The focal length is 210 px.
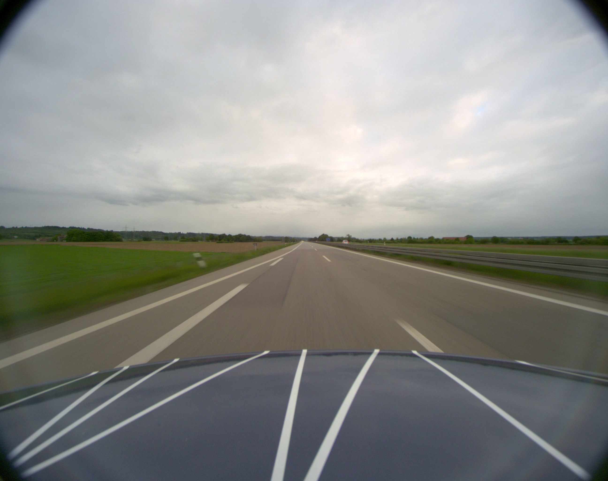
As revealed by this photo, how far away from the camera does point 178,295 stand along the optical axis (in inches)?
278

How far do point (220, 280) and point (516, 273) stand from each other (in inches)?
443

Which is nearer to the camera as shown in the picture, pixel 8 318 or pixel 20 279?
pixel 8 318

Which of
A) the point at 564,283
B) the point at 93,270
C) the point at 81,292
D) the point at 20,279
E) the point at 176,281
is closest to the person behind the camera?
the point at 81,292

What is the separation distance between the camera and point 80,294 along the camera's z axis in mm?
5723

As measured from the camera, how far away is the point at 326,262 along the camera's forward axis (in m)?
15.5

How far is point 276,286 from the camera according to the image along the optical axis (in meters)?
7.81

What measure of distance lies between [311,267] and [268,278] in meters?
3.95

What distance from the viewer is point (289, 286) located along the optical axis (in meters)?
7.75

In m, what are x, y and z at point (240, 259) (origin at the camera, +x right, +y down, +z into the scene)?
(-5.44, 1.42, 17.88)

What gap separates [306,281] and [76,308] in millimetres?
6674

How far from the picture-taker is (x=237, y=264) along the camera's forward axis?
52.8ft

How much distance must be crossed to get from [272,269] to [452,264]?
964 centimetres

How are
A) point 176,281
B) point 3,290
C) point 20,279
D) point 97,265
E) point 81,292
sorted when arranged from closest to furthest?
1. point 81,292
2. point 176,281
3. point 3,290
4. point 20,279
5. point 97,265

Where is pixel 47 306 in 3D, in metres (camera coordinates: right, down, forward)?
(-6.02, 1.49, 4.99)

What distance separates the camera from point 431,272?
10170mm

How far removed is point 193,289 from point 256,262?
9.05m

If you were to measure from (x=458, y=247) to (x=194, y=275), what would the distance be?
36.6 metres

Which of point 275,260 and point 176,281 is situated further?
point 275,260

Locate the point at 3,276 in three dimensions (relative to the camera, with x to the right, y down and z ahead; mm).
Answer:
(-24784, 2731, 17542)

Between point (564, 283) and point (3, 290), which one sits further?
point (3, 290)

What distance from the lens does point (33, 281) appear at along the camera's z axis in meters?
15.5

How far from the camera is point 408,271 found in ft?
35.7
